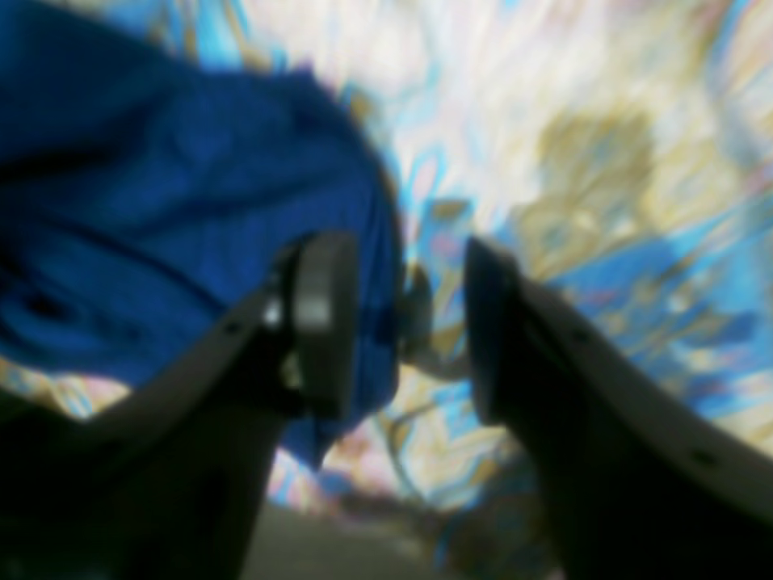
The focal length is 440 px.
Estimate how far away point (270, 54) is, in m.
0.19
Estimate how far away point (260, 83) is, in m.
0.18
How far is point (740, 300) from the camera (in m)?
0.20
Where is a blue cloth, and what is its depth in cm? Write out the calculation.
Location: (109, 177)
Opposite edges: (93, 373), (177, 62)
Span in the image = √((177 - 93)² + (373 - 62)²) = 322 px
Real span ≈ 14.5 cm
Depth = focal length · real span / span in the image = 440 · 14.5 / 322 = 19.8 cm
